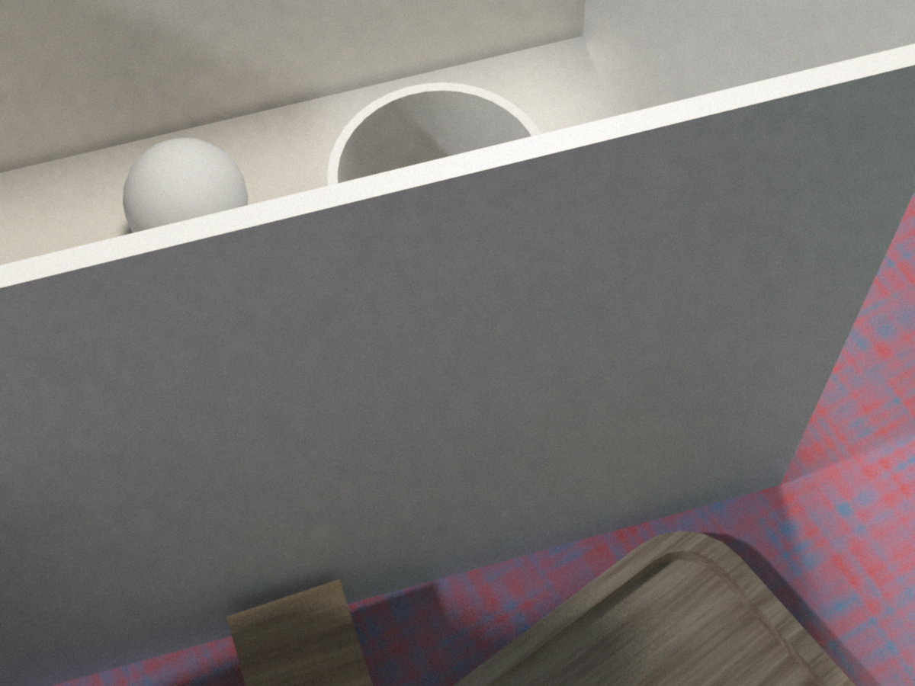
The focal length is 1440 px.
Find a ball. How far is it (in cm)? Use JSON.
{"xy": [181, 184], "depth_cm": 48.1}
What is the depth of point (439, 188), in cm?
27.0
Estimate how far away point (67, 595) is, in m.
0.389
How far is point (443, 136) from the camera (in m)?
0.472
